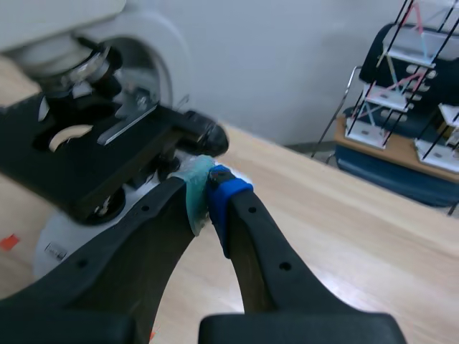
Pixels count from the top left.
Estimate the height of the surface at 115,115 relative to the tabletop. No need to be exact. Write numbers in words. Nineteen centimetres.
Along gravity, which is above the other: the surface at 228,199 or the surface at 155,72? The surface at 228,199.
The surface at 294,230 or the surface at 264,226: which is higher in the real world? The surface at 264,226.
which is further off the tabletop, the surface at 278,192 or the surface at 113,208 The surface at 113,208.
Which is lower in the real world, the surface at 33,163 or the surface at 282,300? The surface at 33,163.
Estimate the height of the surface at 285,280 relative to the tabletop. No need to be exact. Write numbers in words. Twenty-nine centimetres.
